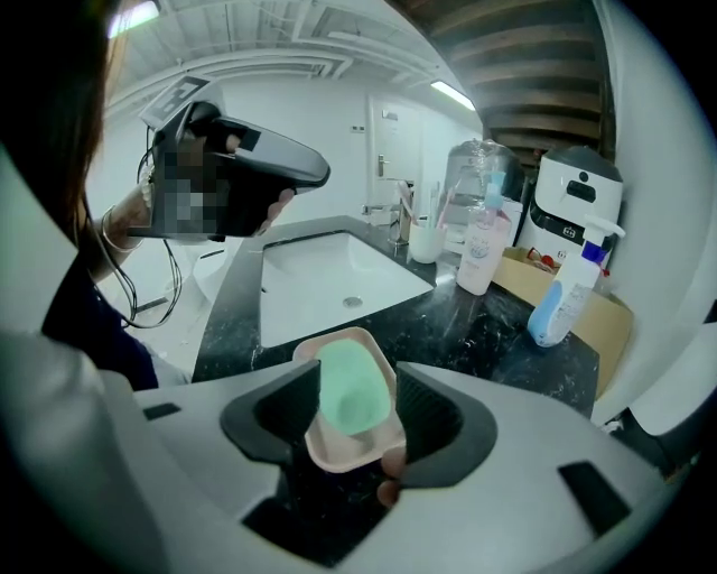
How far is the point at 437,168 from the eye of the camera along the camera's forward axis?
8.662 feet

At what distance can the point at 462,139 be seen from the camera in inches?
99.00

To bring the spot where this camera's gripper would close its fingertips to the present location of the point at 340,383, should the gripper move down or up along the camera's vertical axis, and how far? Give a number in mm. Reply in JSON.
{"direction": "down", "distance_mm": 37}

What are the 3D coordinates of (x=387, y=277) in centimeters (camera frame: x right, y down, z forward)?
(7.4, -0.6, 41.6)

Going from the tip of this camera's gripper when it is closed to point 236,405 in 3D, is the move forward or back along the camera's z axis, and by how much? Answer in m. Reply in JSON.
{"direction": "back", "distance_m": 0.057}

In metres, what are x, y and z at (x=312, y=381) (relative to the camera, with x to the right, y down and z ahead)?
(-0.029, 0.065, 0.096)

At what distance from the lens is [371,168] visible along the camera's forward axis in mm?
2210

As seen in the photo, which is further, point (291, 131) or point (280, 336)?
point (291, 131)

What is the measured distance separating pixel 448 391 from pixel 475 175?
147.2 centimetres

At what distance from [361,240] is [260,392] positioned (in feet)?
1.661

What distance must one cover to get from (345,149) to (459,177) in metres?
1.610

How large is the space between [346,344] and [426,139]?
11.368 feet

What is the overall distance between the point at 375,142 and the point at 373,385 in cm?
282.7

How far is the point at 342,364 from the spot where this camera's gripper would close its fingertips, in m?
0.049

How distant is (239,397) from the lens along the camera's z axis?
0.055m

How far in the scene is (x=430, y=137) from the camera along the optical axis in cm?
229.2

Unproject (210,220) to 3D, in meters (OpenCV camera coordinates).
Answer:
(-0.137, -0.055, 0.123)

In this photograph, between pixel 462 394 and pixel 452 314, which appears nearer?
pixel 462 394

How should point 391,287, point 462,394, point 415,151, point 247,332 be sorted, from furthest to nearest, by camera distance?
point 415,151
point 391,287
point 247,332
point 462,394

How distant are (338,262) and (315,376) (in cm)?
49.5

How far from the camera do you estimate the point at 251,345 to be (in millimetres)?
181

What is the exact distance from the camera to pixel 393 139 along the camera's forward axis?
211.1 centimetres

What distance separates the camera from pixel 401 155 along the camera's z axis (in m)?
2.278

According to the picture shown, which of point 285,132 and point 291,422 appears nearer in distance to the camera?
point 291,422

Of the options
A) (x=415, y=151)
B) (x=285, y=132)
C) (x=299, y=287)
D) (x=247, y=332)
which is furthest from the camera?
(x=415, y=151)

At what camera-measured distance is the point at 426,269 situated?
33.6 centimetres

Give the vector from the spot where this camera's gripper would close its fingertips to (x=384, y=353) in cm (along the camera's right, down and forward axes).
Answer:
(3.7, 2.8, 6.8)
